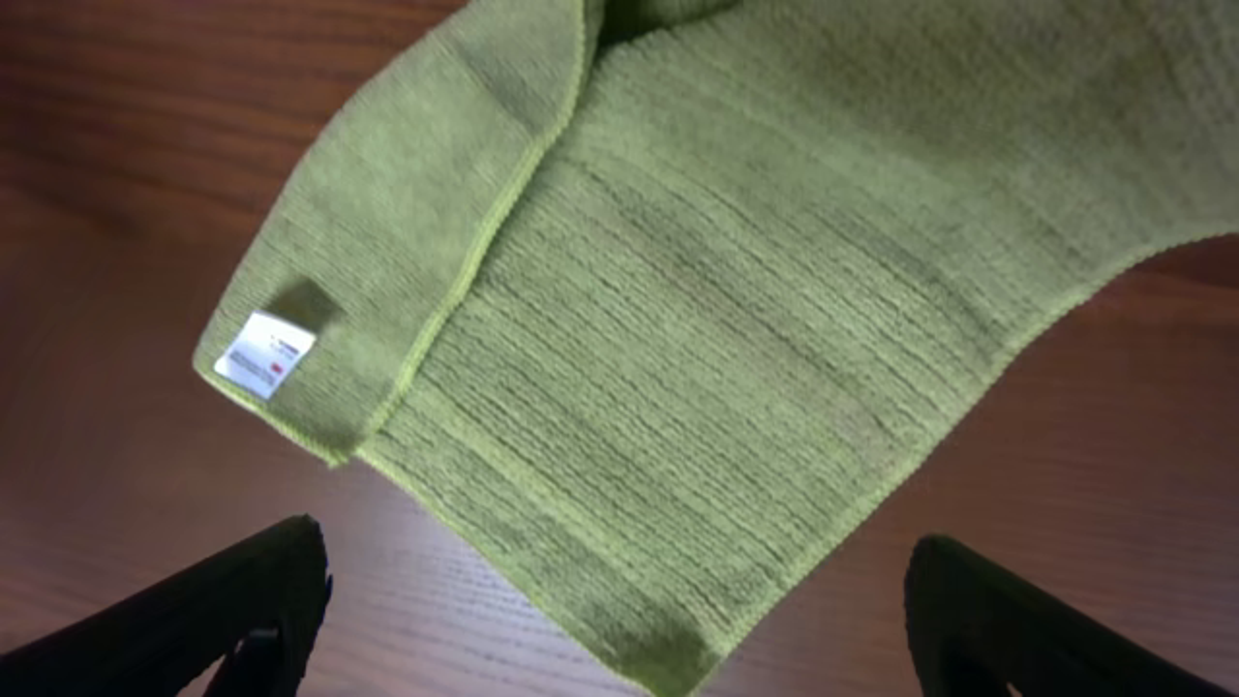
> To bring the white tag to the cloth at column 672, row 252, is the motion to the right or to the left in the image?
right
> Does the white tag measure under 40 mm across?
yes
